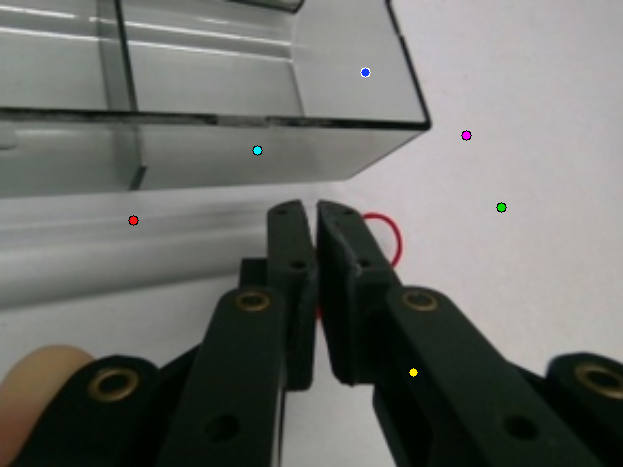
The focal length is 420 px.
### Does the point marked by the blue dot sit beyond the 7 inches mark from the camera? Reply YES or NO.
NO

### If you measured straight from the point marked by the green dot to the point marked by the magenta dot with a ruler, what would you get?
1.3 inches

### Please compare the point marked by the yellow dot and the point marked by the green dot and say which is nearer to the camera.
The point marked by the yellow dot

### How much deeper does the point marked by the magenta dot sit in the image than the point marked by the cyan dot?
3.6 inches

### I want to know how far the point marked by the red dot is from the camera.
4.1 inches

